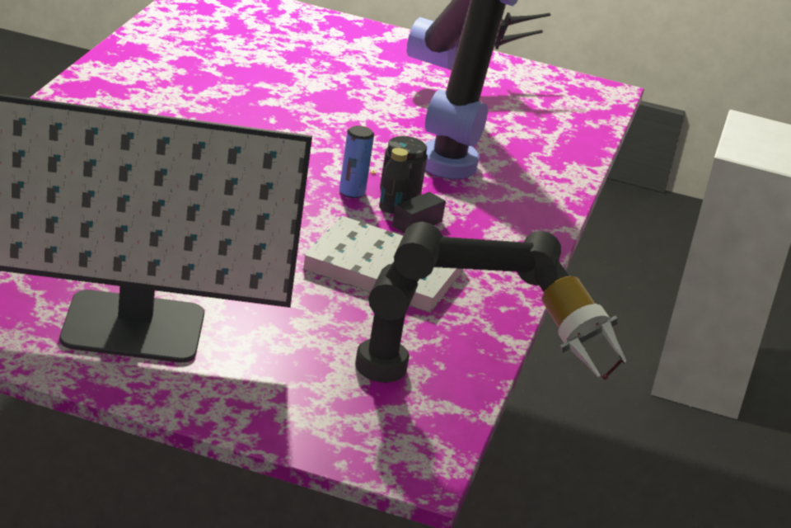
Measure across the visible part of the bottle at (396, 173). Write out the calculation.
Real size ≈ 12.9 cm
Edges: (390, 213), (400, 149)
Size in pixels = √((400 − 390)² + (213 − 149)²) = 65 px
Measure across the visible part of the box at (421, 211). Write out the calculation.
Real size ≈ 11.1 cm
Edges: (392, 223), (445, 202)
Size in pixels = √((445 − 392)² + (223 − 202)²) = 57 px
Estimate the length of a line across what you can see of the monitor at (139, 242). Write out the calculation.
Real size ≈ 39.8 cm
Edges: (125, 356), (156, 114)
Size in pixels = √((156 − 125)² + (356 − 114)²) = 244 px
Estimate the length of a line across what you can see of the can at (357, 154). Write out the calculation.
Real size ≈ 14.1 cm
Edges: (351, 197), (361, 126)
Size in pixels = √((361 − 351)² + (197 − 126)²) = 72 px
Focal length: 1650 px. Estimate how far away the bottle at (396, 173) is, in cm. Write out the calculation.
Depth = focal length × real size / size in pixels = 1650 × 12.9 / 65 = 327.5 cm
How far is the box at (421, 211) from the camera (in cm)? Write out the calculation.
Depth = focal length × real size / size in pixels = 1650 × 11.1 / 57 = 321.3 cm
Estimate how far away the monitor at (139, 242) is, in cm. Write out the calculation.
Depth = focal length × real size / size in pixels = 1650 × 39.8 / 244 = 269.1 cm
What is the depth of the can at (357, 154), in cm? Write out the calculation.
Depth = focal length × real size / size in pixels = 1650 × 14.1 / 72 = 323.1 cm
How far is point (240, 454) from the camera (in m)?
2.47
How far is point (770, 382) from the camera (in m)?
4.58
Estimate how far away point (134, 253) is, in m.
2.63
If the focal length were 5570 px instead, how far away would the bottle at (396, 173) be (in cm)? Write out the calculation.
Depth = focal length × real size / size in pixels = 5570 × 12.9 / 65 = 1105.4 cm
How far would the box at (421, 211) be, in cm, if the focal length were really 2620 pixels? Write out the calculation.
Depth = focal length × real size / size in pixels = 2620 × 11.1 / 57 = 510.2 cm
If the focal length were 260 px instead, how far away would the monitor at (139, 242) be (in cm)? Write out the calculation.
Depth = focal length × real size / size in pixels = 260 × 39.8 / 244 = 42.4 cm
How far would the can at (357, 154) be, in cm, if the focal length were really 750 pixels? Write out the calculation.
Depth = focal length × real size / size in pixels = 750 × 14.1 / 72 = 146.9 cm
